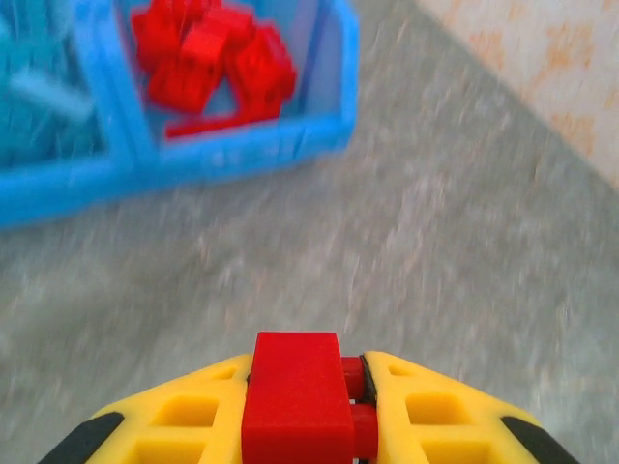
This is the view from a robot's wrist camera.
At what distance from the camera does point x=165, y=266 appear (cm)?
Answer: approx. 27.0 centimeters
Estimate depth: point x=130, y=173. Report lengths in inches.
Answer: approx. 9.5 inches
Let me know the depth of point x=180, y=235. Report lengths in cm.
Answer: approx. 28.1 centimeters
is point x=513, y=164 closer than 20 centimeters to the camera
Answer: no
